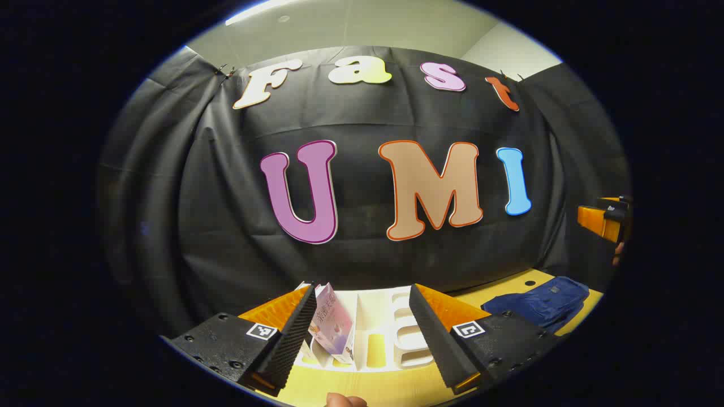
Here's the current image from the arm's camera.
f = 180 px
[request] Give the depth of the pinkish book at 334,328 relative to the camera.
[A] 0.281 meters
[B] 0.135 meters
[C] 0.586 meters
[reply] A
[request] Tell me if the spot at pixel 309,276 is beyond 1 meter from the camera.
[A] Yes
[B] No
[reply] B
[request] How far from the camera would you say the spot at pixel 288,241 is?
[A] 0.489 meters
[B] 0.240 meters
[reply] A
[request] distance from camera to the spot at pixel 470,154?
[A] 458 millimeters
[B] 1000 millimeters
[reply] A
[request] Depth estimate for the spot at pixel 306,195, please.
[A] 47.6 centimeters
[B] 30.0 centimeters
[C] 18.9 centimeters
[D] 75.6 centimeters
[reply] A
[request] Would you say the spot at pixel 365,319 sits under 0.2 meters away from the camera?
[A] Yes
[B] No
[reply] B
